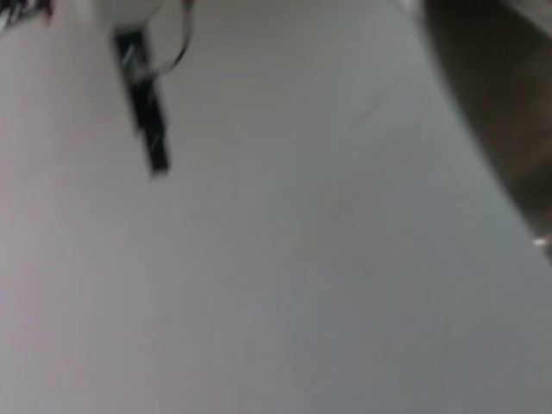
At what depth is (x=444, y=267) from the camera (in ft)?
1.500

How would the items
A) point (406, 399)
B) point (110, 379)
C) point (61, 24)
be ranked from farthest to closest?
point (61, 24) → point (110, 379) → point (406, 399)

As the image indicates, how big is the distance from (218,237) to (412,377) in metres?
0.219

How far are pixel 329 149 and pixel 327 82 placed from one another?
0.071m

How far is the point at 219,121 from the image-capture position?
554mm

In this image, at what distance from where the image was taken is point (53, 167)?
0.603 meters

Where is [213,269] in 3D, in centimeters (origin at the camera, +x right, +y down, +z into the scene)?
(-5.6, 5.9, 51.6)

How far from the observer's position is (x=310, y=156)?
515mm

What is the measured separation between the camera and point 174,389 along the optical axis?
499 mm

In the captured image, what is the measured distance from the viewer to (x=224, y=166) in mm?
539

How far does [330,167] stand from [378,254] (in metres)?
0.096

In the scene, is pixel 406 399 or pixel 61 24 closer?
pixel 406 399

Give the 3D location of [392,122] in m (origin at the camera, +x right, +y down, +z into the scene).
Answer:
(0.115, -0.083, 0.500)

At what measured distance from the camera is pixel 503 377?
16.36 inches

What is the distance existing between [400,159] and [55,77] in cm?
42.0

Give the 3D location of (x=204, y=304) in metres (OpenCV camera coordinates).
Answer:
(-0.063, 0.092, 0.510)

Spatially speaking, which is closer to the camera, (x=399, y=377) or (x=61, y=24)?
(x=399, y=377)

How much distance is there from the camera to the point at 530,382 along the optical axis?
408 mm

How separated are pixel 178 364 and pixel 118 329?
0.247 ft

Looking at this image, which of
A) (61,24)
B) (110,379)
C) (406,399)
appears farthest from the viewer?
(61,24)

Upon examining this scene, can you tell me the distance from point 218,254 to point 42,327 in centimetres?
20.7

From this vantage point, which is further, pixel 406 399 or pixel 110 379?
pixel 110 379

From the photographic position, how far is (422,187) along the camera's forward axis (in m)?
0.478
